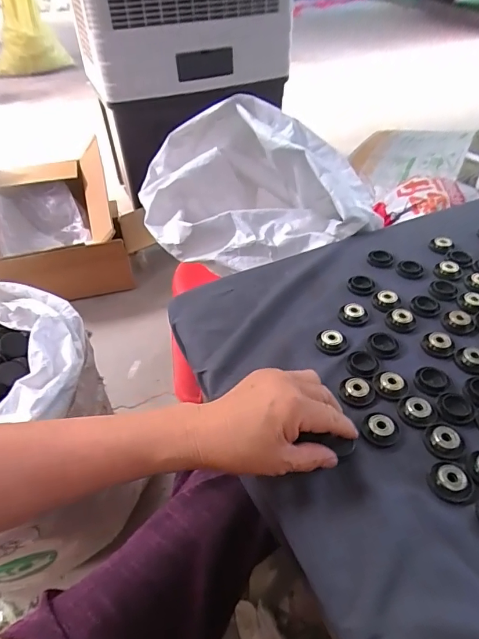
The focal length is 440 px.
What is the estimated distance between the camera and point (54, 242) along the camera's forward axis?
127.9cm

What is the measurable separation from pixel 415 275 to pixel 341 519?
0.328m

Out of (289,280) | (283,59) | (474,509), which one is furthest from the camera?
(283,59)

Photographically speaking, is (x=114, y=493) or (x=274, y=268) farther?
(x=114, y=493)

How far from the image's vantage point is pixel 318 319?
19.46 inches

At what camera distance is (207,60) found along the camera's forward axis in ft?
4.172

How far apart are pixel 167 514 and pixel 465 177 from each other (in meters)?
1.050

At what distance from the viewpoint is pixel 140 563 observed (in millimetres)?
406

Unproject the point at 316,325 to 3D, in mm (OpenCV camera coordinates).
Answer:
(86, 6, 488)

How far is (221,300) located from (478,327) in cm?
28.6

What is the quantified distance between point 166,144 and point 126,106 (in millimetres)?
584

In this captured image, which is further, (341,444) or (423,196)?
(423,196)

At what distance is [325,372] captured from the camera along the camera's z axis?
17.30 inches

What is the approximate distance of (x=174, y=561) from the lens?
40.0cm

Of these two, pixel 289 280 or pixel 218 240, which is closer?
pixel 289 280

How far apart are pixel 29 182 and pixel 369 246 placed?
40.81 inches

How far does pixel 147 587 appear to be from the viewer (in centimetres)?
39.2

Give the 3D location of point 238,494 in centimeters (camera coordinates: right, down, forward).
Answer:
(-0.1, 16.9, 42.1)

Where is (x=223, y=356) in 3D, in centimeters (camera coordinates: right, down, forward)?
(-1.6, 3.8, 45.3)

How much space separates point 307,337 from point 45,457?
0.280 metres

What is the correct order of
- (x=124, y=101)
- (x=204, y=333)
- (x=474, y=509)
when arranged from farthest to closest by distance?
(x=124, y=101)
(x=204, y=333)
(x=474, y=509)

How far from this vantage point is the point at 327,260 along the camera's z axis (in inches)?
22.61

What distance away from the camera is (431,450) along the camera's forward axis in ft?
1.224
